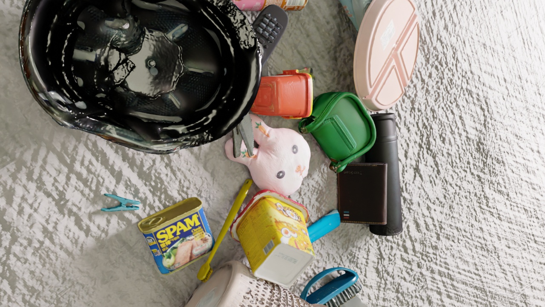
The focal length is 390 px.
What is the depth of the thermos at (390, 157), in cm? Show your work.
Opposite edges: (378, 113), (386, 235)
True span parallel to the image plane ≈ 25.0 cm
Apparent span = sqrt((386 - 378)^2 + (235 - 113)^2) = 122 px
Depth = focal length * true span / apparent span = 390 * 25.0 / 122 = 79.9 cm
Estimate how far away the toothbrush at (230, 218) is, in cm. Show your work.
Opposite edges: (251, 179), (201, 280)
True span parallel to the image plane ≈ 18.5 cm
Apparent span = sqrt((251 - 201)^2 + (280 - 179)^2) = 113 px
Depth = focal length * true span / apparent span = 390 * 18.5 / 113 = 63.8 cm
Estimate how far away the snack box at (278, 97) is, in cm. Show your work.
Opposite edges: (250, 108), (312, 108)
True span parallel to the image plane ≈ 10.2 cm
Apparent span = 312 - 250 = 62 px
Depth = focal length * true span / apparent span = 390 * 10.2 / 62 = 64.2 cm
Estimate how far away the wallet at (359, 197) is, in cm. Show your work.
Opposite edges: (362, 163), (362, 223)
True span parallel to the image plane ≈ 11.9 cm
Apparent span = 223 - 163 = 60 px
Depth = focal length * true span / apparent span = 390 * 11.9 / 60 = 77.3 cm
